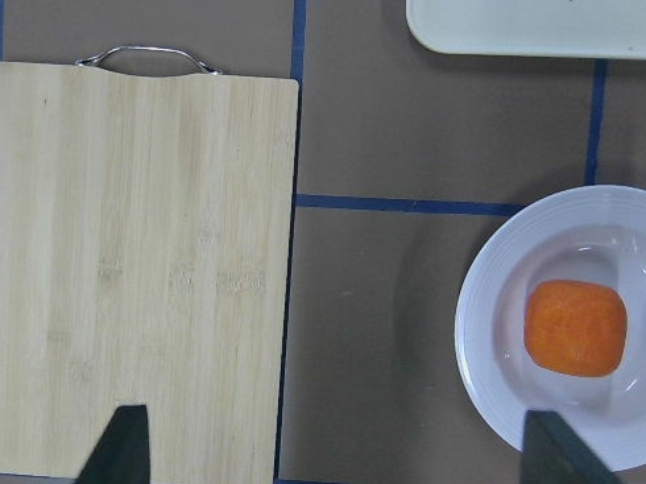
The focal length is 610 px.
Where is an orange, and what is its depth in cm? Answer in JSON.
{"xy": [575, 321], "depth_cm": 43.5}
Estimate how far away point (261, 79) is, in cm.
47.9
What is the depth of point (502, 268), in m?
0.47
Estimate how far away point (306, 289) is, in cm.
49.8
